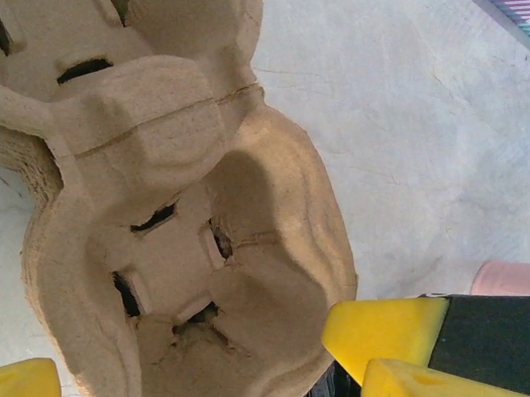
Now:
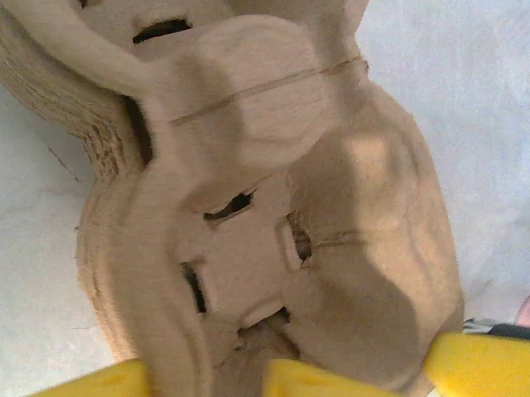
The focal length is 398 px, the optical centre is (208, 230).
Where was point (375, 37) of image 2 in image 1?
[300, 40]
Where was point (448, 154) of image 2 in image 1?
[385, 141]
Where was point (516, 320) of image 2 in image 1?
[470, 291]
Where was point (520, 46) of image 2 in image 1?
[442, 37]
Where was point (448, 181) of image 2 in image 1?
[388, 167]
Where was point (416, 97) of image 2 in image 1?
[347, 91]
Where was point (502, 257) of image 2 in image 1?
[449, 233]
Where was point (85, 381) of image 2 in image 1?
on the gripper
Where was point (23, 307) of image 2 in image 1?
out of view
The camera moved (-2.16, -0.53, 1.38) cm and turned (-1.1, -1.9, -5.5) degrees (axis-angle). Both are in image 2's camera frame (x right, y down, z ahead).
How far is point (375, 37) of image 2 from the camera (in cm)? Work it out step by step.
In image 1: (300, 40)
Lens distortion: small
With the camera's turn undone = (300, 40) rotated by (1.1, 1.9, 5.5) degrees = (333, 39)
Parallax in x = 333 − 375 = -42 px
Pixels from centre = 333 − 208 = 125 px
Depth = (focal length × move right − pixels from centre × move ahead) / parallax = (398 × (-2.16) − 125 × 1.38) / (-42) = (-859.68 − 172.5) / (-42) = -1032.18 / (-42) = 24.6 cm
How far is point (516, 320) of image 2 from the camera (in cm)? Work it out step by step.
In image 1: (470, 291)
Lens distortion: small
With the camera's turn undone = (470, 291) rotated by (1.1, 1.9, 5.5) degrees = (481, 310)
Parallax in x = 481 − 516 = -35 px
Pixels from centre = 481 − 208 = 273 px
Depth = (focal length × move right − pixels from centre × move ahead) / parallax = (398 × (-2.16) − 273 × 1.38) / (-35) = (-859.68 − 376.74) / (-35) = -1236.42 / (-35) = 35.3 cm
